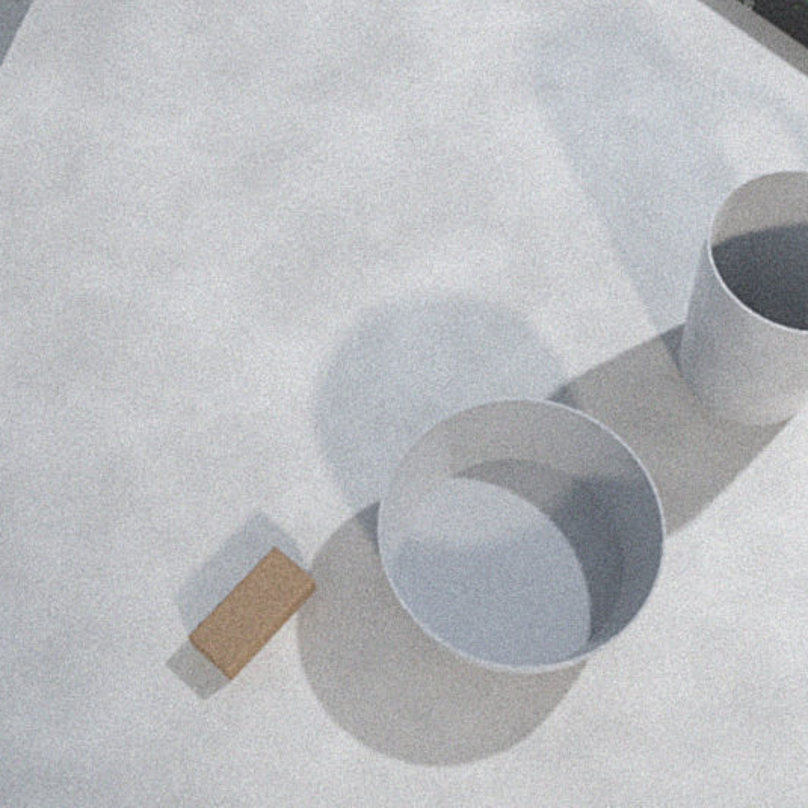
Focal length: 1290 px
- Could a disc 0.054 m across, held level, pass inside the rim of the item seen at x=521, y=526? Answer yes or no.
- Yes.
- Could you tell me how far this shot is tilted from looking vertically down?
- 26°.
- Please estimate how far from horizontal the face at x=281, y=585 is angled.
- 0°.
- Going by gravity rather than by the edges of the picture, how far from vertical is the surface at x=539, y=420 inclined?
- 12°.
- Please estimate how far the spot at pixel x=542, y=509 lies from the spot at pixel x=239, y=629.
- 0.137 m.
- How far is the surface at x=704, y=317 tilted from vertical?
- 4°.
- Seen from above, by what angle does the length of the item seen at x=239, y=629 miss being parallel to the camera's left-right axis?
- 49°.
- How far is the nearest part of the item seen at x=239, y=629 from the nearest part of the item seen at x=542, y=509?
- 0.033 m.
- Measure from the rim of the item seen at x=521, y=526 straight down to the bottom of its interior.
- 0.039 m.
